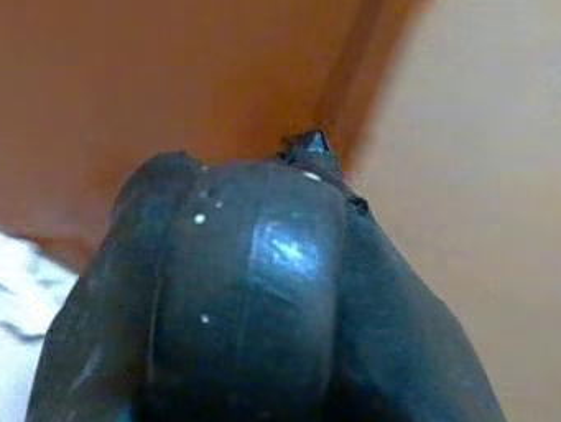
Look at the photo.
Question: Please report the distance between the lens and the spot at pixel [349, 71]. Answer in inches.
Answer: 22.7

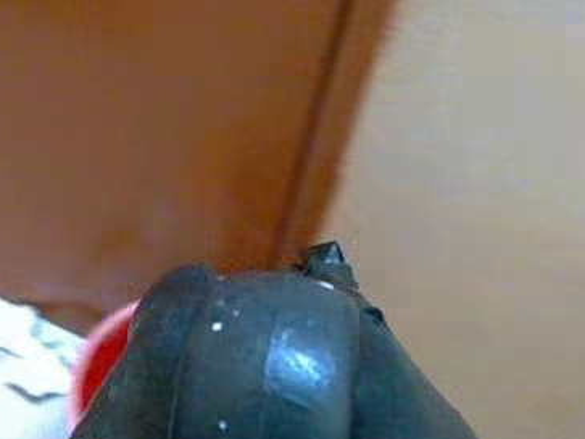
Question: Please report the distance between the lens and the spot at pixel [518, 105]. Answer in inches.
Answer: 20.4

